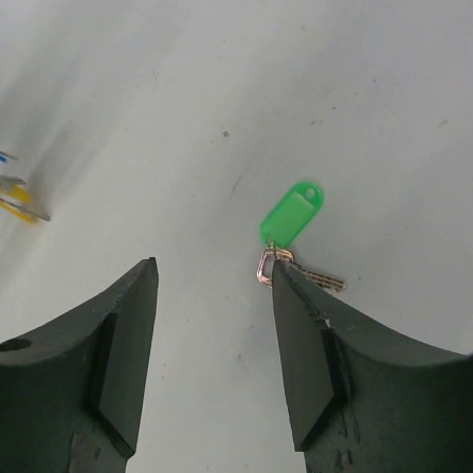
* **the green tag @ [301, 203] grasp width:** 2.2 centimetres
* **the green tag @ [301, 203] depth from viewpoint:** 25.7 centimetres
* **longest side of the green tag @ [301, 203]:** 4.9 centimetres
